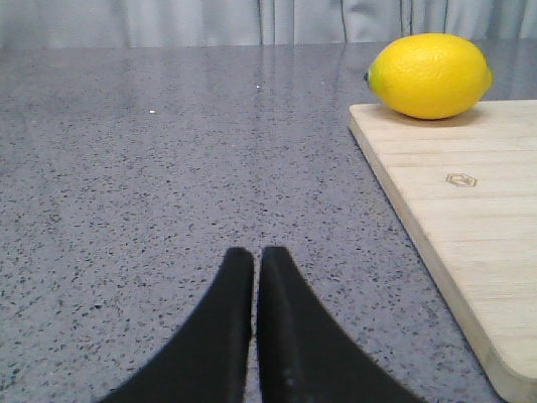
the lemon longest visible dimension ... 8.8 cm
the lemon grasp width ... 6.2 cm
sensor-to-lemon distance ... 35.1 cm
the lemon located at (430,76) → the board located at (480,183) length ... 9.3 cm
